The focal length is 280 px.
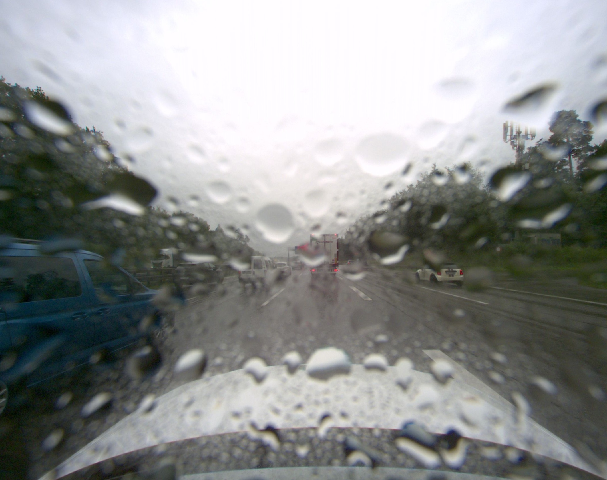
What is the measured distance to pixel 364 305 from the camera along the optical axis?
9103 millimetres

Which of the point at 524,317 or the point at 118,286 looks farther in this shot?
the point at 524,317

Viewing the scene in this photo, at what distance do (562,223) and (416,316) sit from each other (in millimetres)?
43832

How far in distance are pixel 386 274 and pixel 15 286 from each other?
38598 mm

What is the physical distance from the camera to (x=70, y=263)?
11.9ft

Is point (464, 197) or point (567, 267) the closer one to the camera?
point (567, 267)

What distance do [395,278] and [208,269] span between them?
14.3 metres

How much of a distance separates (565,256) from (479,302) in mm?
29429

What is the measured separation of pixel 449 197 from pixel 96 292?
134 ft

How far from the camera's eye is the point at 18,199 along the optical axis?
131 feet

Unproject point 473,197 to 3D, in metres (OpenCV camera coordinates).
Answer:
(23.50, -5.66, 37.30)

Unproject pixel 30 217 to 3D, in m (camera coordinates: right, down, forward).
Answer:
(-41.76, -3.17, 45.29)

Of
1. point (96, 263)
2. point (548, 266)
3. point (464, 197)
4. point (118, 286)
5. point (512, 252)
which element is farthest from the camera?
point (464, 197)

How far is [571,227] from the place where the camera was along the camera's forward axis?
118 feet

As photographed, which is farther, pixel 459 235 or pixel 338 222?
pixel 459 235

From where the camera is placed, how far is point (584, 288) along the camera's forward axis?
13.0m

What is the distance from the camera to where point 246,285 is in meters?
16.6

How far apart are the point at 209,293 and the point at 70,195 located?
169 feet

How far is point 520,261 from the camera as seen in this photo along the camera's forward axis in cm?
2976

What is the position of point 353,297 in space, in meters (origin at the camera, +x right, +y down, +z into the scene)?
(4.54, 5.12, 24.48)

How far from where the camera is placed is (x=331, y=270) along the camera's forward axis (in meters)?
25.2

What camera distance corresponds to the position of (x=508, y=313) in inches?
284

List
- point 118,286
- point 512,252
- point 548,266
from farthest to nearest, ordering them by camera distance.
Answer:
point 512,252 > point 548,266 > point 118,286
